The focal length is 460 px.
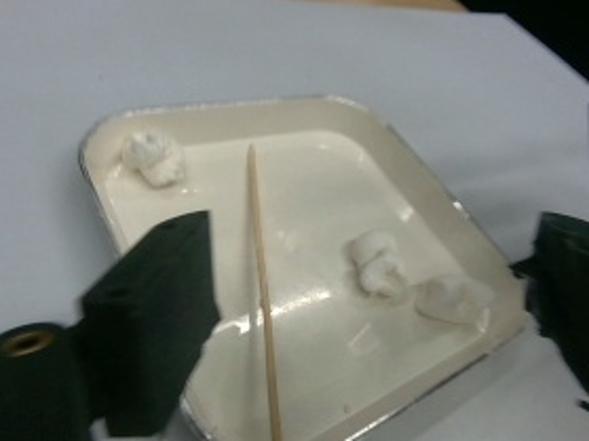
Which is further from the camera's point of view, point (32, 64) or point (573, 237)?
point (32, 64)

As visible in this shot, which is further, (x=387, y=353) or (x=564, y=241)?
(x=387, y=353)

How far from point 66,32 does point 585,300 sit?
0.867 ft

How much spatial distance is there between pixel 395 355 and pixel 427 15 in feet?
1.180

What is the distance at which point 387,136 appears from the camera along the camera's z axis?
0.787 feet

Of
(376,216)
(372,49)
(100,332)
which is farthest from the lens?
(372,49)

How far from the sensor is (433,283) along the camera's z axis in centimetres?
18.4

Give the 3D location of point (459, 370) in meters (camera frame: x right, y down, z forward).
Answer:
(0.059, 0.054, 0.159)

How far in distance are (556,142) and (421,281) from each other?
211mm

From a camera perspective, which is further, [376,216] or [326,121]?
[326,121]

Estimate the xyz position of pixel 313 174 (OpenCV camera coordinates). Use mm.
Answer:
(10, -23, 226)

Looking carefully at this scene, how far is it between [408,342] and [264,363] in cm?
5.8

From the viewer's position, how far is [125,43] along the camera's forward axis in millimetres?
256

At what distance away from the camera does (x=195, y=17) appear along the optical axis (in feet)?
0.968

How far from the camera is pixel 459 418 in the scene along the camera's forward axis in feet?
0.533

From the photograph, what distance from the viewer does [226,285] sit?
0.562 feet

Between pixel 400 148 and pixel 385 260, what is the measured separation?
0.242 feet

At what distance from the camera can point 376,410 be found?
14.8 centimetres

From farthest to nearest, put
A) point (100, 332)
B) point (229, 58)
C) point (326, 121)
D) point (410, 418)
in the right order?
point (229, 58) > point (326, 121) > point (410, 418) > point (100, 332)

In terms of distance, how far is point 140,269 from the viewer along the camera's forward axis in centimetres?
7.2

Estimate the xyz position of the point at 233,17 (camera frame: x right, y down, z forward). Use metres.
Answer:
(-0.040, -0.135, 0.309)

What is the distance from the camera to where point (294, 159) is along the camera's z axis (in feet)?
0.751

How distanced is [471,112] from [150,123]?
0.227 meters
